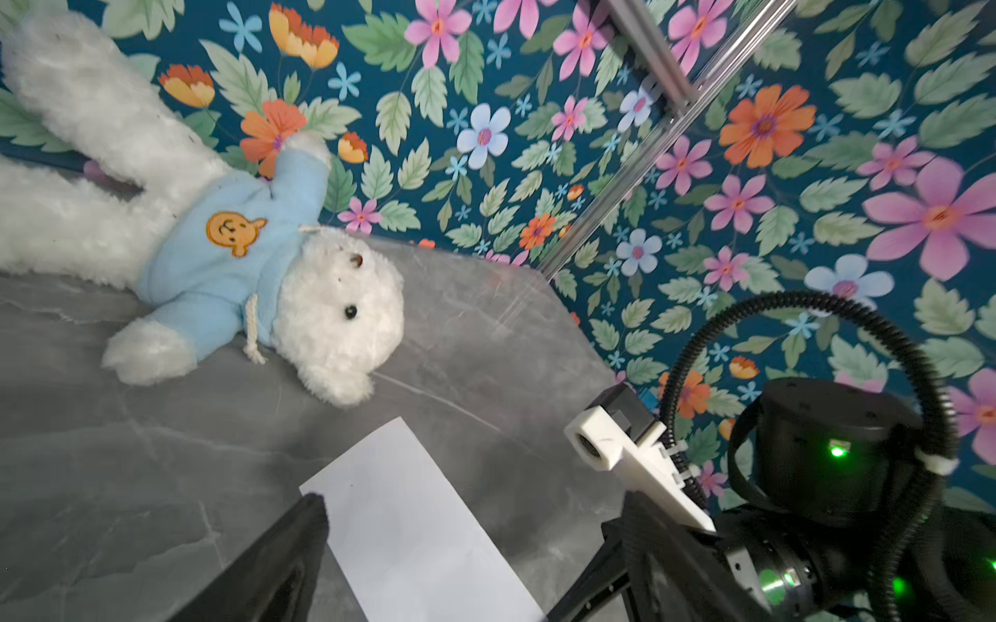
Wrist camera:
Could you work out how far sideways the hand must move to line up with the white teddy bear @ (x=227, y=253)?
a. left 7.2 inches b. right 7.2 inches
a. left 7.2 inches
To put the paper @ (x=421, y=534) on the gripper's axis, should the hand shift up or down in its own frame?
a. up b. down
b. down
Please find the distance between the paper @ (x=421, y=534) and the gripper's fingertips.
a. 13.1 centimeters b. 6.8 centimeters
a. 13.1 centimeters
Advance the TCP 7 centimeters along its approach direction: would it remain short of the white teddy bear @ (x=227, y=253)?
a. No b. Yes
b. Yes
